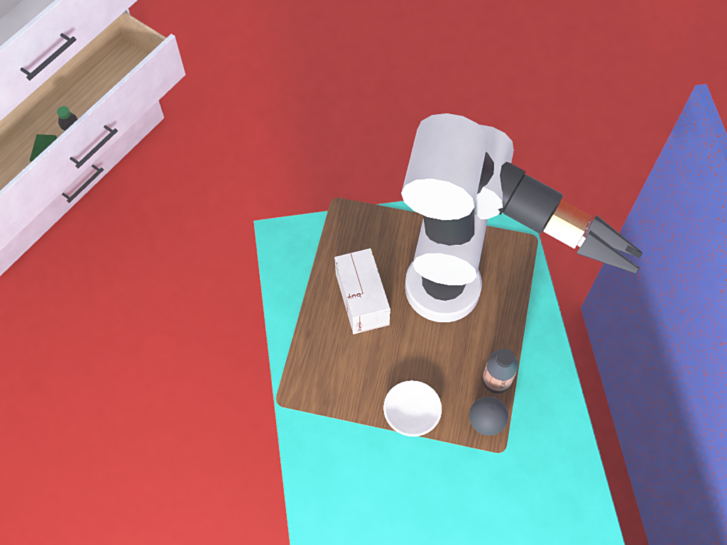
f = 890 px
1. What depth does the camera see the box located at x=362, y=291 at? Answer in feet.
5.2
2. Does the camera see the bottle located at x=500, y=371 at a greater distance than point x=441, y=104? (yes/no)
No.
3. dist the bowl located at x=412, y=408 to point x=456, y=295? Answer in feet.
0.7
4. Depth of point x=421, y=53 minus depth of the ball located at x=488, y=416? Answer in feet.
4.4
5. Are the camera and the bowl located at x=412, y=408 separated by more than 3ft? (yes/no)
Yes.
